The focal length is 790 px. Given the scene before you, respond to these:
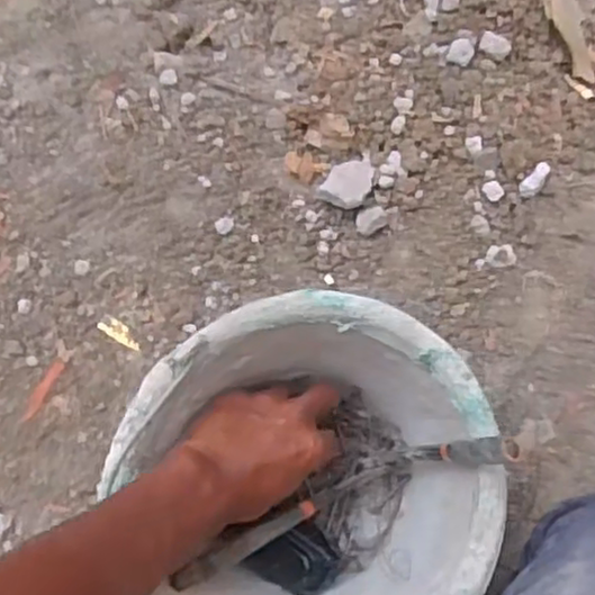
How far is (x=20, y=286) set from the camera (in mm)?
745

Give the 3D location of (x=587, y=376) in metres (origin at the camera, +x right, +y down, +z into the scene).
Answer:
(0.253, 0.068, 0.659)

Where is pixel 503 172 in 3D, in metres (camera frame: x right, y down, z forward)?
(0.185, -0.111, 0.698)

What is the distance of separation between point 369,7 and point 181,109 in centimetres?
20.3

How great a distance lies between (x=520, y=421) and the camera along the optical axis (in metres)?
0.661

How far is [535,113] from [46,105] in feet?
1.479

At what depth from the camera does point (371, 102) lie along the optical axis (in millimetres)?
723

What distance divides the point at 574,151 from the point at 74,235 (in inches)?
18.09

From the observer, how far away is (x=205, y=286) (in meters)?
0.712

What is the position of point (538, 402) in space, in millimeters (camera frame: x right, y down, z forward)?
(210, 91, 663)

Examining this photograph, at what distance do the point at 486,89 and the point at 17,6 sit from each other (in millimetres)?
446

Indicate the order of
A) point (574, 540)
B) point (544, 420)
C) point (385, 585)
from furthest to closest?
point (544, 420) > point (385, 585) > point (574, 540)

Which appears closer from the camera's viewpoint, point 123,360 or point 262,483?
point 262,483

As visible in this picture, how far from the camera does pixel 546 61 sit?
72.0cm

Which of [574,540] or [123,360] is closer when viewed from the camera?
[574,540]

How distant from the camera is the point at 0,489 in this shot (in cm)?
70.9

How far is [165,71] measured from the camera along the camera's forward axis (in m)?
0.766

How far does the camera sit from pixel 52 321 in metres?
0.735

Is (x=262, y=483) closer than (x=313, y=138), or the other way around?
(x=262, y=483)

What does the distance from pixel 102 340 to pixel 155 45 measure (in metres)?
0.284

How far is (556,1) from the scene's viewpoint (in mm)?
717

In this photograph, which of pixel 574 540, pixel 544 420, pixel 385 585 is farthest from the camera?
pixel 544 420

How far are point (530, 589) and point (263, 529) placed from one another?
0.650 feet
